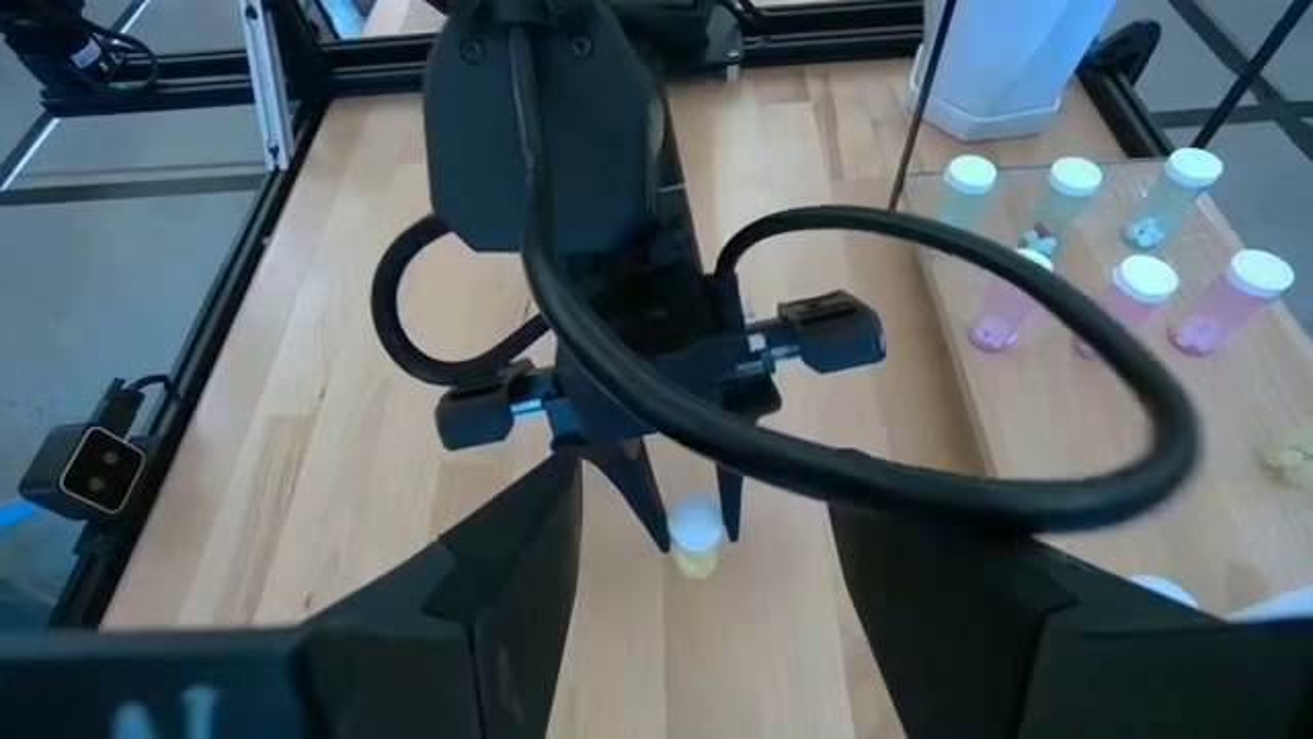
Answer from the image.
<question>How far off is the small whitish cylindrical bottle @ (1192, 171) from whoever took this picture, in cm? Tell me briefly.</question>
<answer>Measured from the camera, the small whitish cylindrical bottle @ (1192, 171) is 37.5 cm away.</answer>
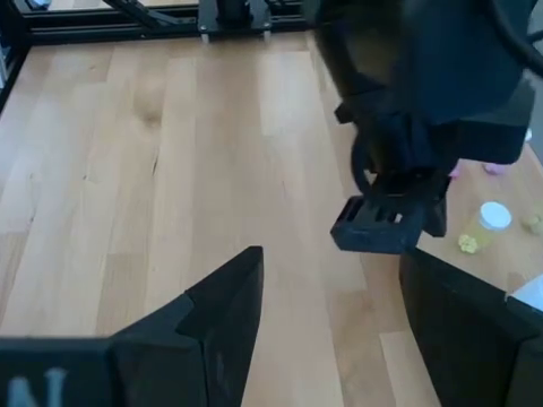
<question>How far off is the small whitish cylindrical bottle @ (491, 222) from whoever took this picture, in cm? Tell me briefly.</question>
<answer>Measured from the camera, the small whitish cylindrical bottle @ (491, 222) is 32.2 cm away.</answer>
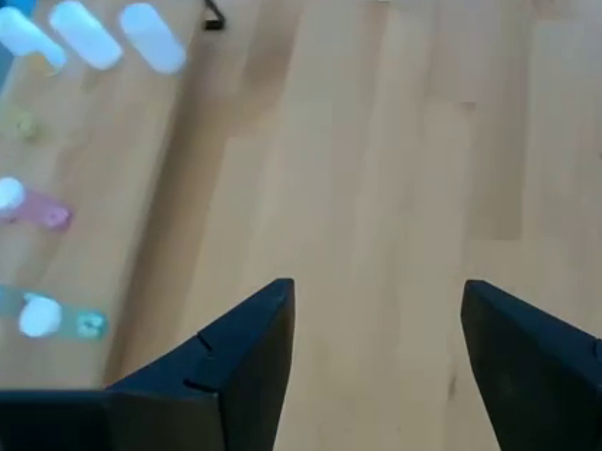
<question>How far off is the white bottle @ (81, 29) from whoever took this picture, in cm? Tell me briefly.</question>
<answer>Measured from the camera, the white bottle @ (81, 29) is 41.0 cm away.</answer>
